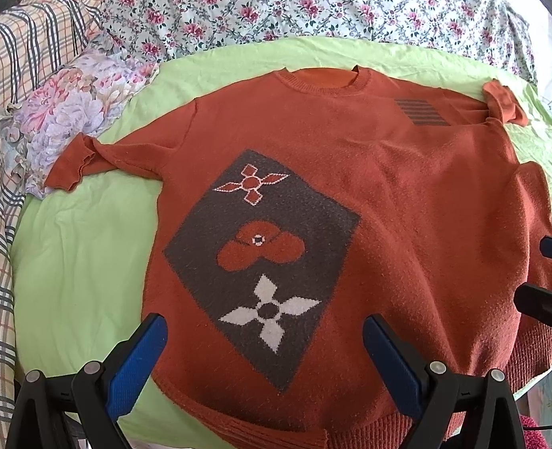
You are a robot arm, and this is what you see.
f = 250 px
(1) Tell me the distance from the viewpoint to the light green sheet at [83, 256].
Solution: 24.8 cm
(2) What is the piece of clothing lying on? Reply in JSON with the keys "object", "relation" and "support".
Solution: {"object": "sweater", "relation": "on", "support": "light green cloth"}
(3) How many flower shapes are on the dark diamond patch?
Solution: There are three flower shapes on the dark patch.
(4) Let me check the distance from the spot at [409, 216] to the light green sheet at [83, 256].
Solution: 38.7 cm
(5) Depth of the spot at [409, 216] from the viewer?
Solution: 21.0 cm
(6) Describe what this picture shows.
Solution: A rust-coloured sweater with a dark, flower-patterned diamond on the front is spread out on a light green cloth with floral and striped fabrics around it, and black and blue gripper parts reach in from the edges.
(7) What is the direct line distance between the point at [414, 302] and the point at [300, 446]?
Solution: 12.6 cm
